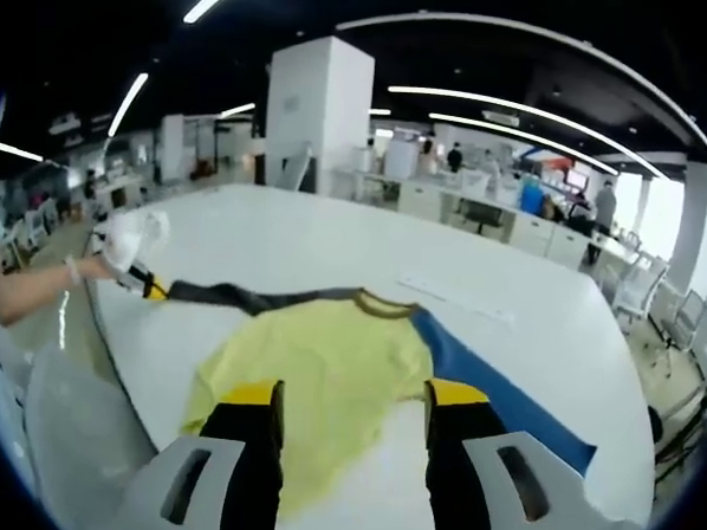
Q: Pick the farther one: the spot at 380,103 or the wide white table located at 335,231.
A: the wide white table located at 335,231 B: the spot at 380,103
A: B
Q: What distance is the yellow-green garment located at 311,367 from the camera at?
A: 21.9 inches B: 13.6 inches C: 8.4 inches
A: B
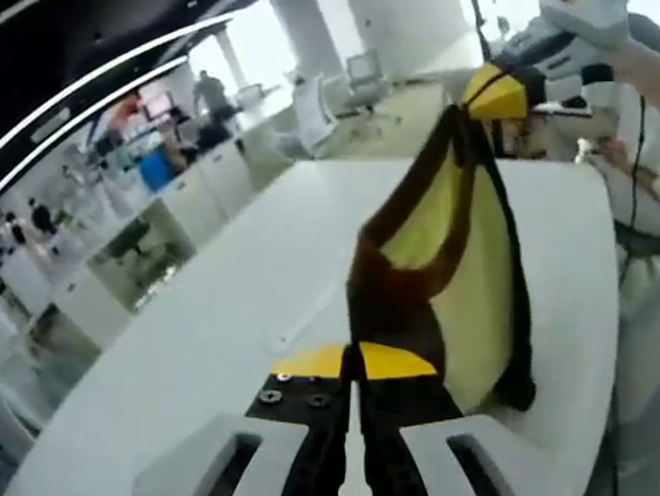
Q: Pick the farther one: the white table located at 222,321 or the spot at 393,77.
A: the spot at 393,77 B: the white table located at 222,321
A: A
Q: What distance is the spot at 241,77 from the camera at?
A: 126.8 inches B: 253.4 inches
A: B
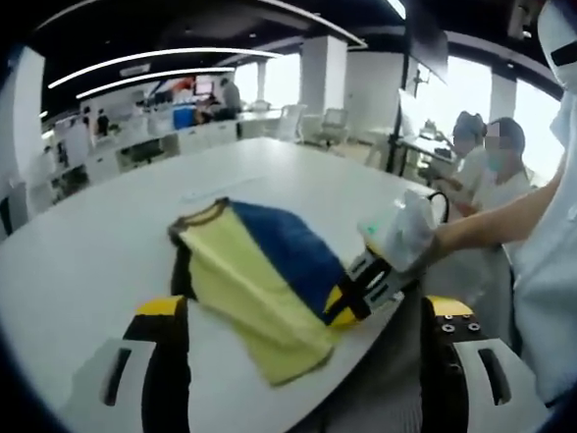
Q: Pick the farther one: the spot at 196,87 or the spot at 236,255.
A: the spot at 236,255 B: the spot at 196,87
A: B
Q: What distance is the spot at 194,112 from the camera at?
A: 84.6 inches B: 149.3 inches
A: A
